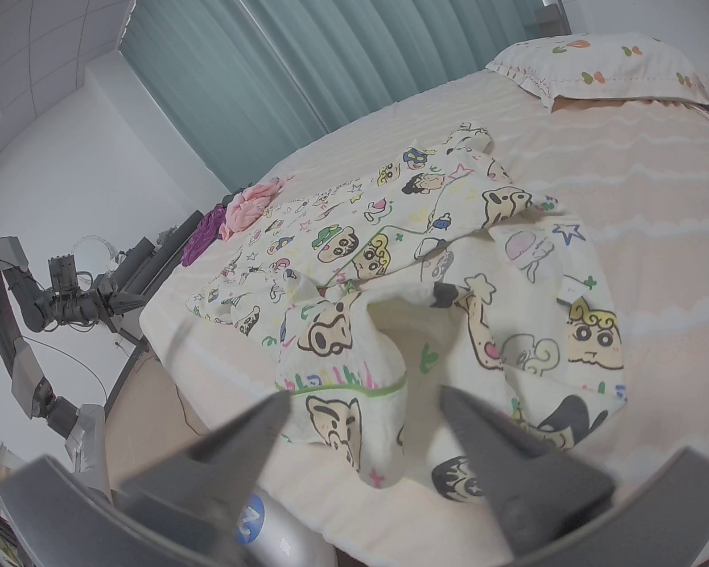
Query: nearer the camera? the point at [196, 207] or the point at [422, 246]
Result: The point at [422, 246]
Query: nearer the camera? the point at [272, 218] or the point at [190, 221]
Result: The point at [272, 218]
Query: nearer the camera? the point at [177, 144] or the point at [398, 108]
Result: The point at [398, 108]
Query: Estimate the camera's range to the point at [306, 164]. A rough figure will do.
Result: ~87 centimetres
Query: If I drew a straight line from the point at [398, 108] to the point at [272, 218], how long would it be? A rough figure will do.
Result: ~77 centimetres
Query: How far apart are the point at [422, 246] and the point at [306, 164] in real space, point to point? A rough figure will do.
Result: ~85 centimetres
